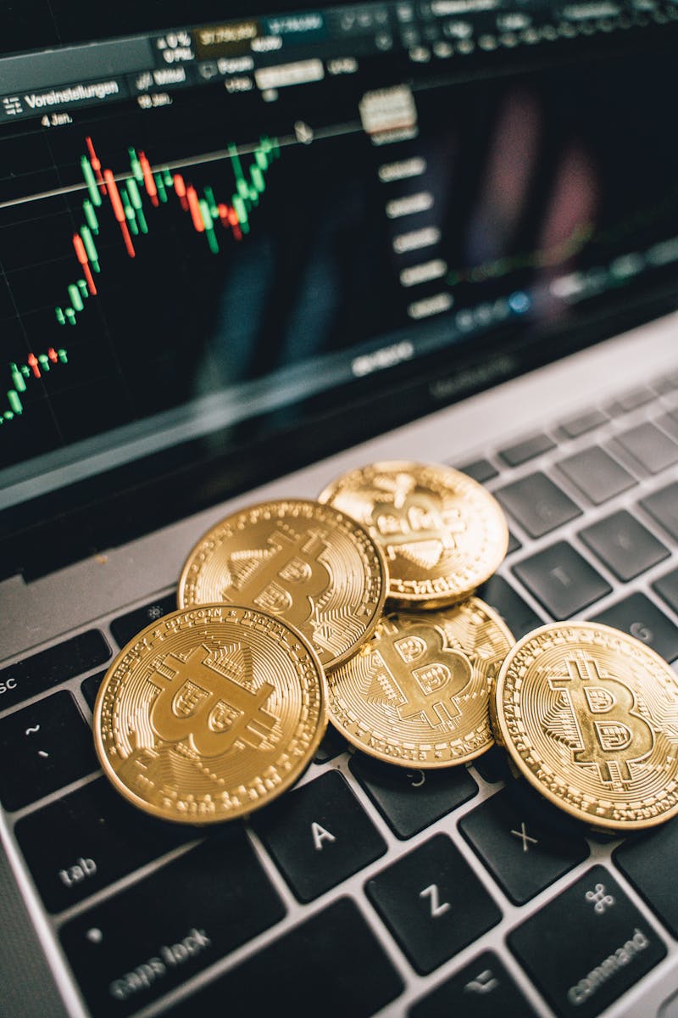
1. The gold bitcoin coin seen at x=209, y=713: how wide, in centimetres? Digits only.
3.9
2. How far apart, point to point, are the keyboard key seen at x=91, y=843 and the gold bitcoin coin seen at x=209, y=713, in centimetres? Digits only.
2.6
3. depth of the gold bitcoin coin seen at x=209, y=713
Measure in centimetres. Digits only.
14.3
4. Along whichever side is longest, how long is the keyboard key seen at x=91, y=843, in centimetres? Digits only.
2.5
